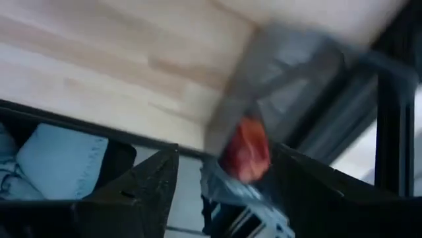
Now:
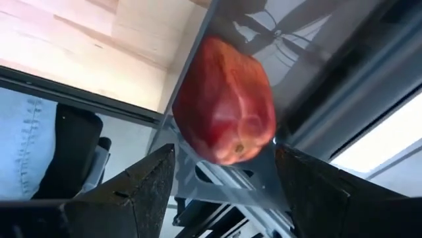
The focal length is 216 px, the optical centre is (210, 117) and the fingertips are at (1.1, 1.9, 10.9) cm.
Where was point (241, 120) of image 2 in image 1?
[252, 157]
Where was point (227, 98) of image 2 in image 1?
[244, 146]
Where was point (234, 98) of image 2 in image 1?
[247, 146]
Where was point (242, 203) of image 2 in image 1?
[257, 208]
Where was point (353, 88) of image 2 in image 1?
[321, 130]
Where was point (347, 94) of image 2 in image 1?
[318, 136]
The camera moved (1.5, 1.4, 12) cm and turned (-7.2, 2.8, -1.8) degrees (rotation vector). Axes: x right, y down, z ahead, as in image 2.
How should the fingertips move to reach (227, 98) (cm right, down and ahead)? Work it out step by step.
Same point in image 1: (244, 146)
Lens distortion: small
With the camera's turn undone = (244, 146) rotated by (7.2, -2.8, 1.8) degrees = (232, 119)
Parallax in y = 119 - 98 = 21 px
Pixels from centre = 119 - 117 = 2 px
Depth = (focal length * move down - pixels from centre * move ahead) / parallax = (216 * 1.4 - 2 * 12) / 21 = (302.4 - 24) / 21 = 278.4 / 21 = 13.3 cm
Right of the camera = (x - centre x) * depth / focal length = (227 - 210) * 13.3 / 216 = 1.0 cm
Down from the camera = (y - centre y) * depth / focal length = (98 - 117) * 13.3 / 216 = -1.2 cm
From the fingertips = (right, down, depth) - fingertips = (1.0, -1.2, 13.3) - (1.1, 1.9, 10.9) = (-0.1, -3.1, 2.4) cm
Would closing now pinch that exact spot? no
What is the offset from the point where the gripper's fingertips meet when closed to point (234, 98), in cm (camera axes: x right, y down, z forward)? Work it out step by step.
Same point in image 1: (247, 146)
Lens distortion: small
With the camera's turn undone = (247, 146) rotated by (7.2, -2.8, 1.8) degrees = (235, 120)
Parallax in y = 120 - 98 = 22 px
Pixels from centre = 120 - 117 = 3 px
Depth = (focal length * move down - pixels from centre * move ahead) / parallax = (216 * 1.4 - 3 * 12) / 22 = (302.4 - 36) / 22 = 266.4 / 22 = 12.1 cm
Right of the camera = (x - centre x) * depth / focal length = (234 - 210) * 12.1 / 216 = 1.3 cm
Down from the camera = (y - centre y) * depth / focal length = (98 - 117) * 12.1 / 216 = -1.1 cm
From the fingertips = (right, down, depth) - fingertips = (1.3, -1.1, 12.1) - (1.1, 1.9, 10.9) = (0.2, -3.0, 1.2) cm
Would closing now pinch that exact spot? no
